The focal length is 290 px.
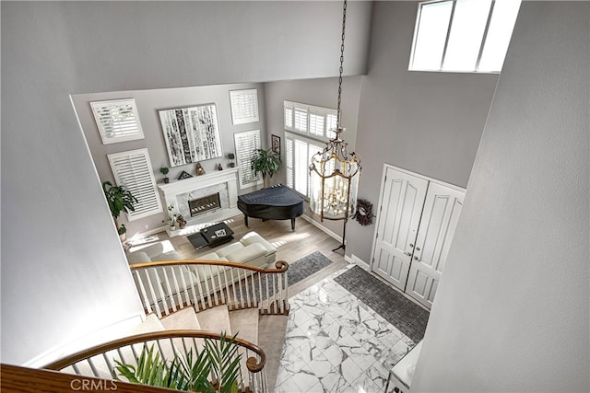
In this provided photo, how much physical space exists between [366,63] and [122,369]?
4850 millimetres

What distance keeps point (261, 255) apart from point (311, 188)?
268cm

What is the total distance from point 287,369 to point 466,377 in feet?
9.72

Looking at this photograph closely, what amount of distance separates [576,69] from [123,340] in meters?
3.02

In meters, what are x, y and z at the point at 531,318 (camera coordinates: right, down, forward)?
(0.98, 0.51, 1.21)

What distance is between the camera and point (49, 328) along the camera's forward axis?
279cm

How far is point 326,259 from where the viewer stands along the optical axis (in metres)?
6.30

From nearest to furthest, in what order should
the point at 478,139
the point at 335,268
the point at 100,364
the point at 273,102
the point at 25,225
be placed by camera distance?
the point at 25,225, the point at 100,364, the point at 478,139, the point at 335,268, the point at 273,102

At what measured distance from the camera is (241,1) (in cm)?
313

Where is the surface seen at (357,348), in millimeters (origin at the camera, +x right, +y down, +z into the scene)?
(916, 2240, 4297)

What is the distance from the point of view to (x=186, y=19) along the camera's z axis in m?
2.91

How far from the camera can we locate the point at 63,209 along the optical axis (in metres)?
2.62

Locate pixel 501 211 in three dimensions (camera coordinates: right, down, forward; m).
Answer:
(0.92, 0.07, 1.30)

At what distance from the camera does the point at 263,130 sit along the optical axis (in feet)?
27.2

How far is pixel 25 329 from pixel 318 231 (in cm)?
559

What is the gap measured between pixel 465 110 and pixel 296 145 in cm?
423

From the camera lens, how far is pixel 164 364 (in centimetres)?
191

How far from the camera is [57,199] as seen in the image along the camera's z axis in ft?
8.41

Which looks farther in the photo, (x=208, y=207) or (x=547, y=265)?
(x=208, y=207)

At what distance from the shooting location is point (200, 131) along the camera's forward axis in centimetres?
730

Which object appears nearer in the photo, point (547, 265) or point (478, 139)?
point (547, 265)

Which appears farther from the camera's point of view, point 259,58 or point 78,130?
point 259,58

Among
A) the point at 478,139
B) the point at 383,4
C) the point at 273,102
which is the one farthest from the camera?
the point at 273,102
